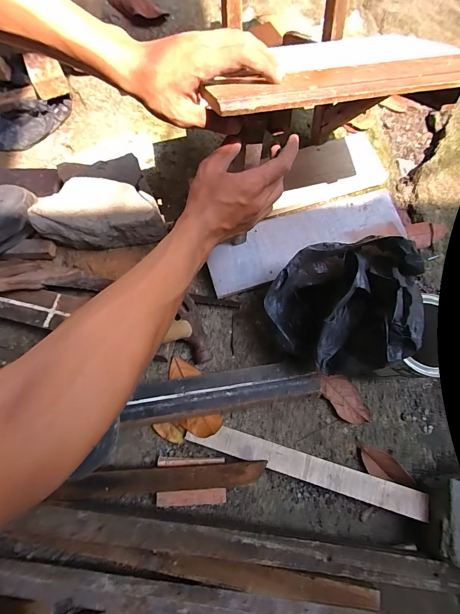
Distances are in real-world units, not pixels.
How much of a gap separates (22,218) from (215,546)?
0.581 meters

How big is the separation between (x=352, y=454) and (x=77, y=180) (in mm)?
625

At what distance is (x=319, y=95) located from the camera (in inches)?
12.04

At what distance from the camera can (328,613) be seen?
374 mm

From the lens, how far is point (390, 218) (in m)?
0.572

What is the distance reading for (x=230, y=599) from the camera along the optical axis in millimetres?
387

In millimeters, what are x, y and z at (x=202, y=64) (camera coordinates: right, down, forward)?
(-26, -229, 297)

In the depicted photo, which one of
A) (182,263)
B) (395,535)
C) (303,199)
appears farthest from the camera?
(303,199)

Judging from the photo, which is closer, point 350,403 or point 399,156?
point 350,403

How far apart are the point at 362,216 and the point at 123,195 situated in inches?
16.51

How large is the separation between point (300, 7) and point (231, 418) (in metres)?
0.907

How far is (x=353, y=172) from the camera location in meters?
0.587

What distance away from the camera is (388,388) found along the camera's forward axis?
513 mm

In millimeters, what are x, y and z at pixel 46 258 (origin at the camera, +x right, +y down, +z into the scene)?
(-326, -87, 558)

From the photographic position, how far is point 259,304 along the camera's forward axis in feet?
1.798

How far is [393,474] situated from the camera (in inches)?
18.30

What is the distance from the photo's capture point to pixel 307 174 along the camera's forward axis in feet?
1.913

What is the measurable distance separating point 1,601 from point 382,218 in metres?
0.801

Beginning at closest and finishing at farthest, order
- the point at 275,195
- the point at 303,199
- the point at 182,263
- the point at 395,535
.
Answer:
the point at 182,263 < the point at 275,195 < the point at 395,535 < the point at 303,199

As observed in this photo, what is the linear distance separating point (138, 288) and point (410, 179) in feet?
2.117

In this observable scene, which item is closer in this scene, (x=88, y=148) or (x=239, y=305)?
(x=239, y=305)

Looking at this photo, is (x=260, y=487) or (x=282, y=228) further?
(x=282, y=228)

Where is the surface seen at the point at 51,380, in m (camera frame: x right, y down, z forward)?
(-0.105, 0.043, 0.184)
